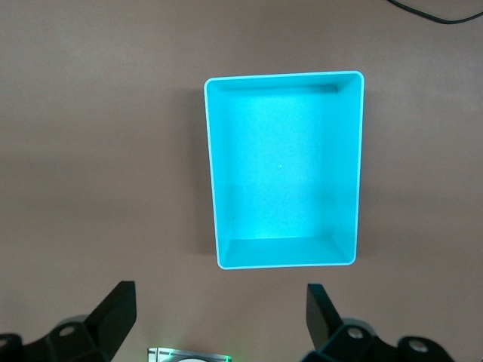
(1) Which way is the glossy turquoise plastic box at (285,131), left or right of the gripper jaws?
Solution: Looks like right.
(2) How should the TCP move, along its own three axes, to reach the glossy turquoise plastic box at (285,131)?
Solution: Move the gripper 9.5 centimetres to the right, 11.0 centimetres up and 40.6 centimetres forward.
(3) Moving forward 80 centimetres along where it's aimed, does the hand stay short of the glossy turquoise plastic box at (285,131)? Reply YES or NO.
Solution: NO.
